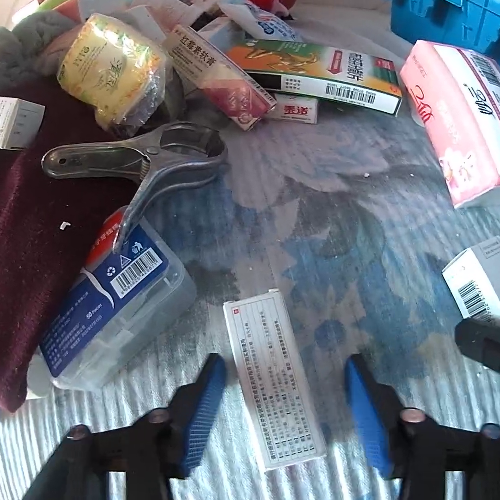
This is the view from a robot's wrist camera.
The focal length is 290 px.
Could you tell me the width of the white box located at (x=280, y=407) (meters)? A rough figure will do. 0.03 m
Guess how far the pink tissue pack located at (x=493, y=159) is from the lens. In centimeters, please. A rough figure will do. 11 cm
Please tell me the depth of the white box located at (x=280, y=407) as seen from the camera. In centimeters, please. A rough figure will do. 11 cm
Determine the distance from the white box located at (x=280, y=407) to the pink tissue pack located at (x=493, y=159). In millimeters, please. 163 mm
